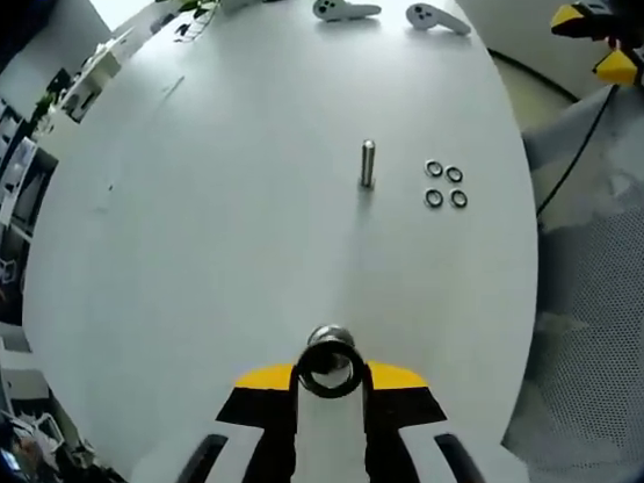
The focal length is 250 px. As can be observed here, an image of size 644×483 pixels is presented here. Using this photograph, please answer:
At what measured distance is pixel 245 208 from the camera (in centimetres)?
23.2

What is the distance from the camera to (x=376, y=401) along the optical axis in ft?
0.224

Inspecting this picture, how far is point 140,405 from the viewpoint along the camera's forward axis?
0.610 feet

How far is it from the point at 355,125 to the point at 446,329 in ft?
0.721

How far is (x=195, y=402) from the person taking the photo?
7.22 inches

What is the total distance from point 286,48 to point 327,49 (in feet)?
0.247

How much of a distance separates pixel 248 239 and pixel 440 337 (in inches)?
7.50

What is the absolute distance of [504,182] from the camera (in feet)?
0.675

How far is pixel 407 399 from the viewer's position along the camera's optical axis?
0.219 ft

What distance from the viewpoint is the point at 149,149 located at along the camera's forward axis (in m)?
0.292

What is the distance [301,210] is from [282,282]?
2.64 inches

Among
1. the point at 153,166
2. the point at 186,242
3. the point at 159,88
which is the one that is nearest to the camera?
the point at 186,242

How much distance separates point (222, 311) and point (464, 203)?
24.9 centimetres

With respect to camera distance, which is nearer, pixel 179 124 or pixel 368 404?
pixel 368 404

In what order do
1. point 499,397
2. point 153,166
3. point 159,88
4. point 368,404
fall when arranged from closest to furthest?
point 368,404 → point 499,397 → point 153,166 → point 159,88

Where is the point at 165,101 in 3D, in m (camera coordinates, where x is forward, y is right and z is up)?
(0.329, -0.286, 0.261)

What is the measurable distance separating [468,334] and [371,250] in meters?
0.114

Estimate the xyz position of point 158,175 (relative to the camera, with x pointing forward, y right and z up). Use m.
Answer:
(0.269, -0.219, 0.091)

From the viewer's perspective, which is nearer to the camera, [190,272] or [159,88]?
[190,272]

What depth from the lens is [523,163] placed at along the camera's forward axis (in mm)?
209

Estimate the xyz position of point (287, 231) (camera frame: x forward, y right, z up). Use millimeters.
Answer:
(219, -31, 9)

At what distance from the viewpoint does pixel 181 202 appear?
248 mm

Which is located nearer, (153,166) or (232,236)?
(232,236)
